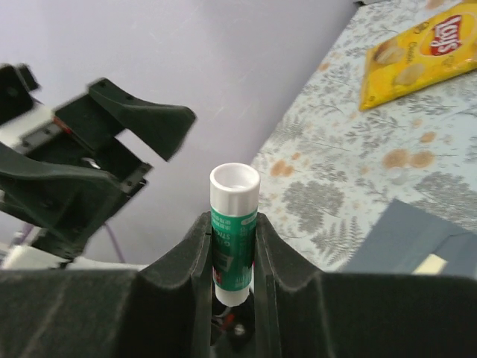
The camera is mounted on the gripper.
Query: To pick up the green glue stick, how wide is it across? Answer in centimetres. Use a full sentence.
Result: The real-world width of the green glue stick is close to 1.6 cm.
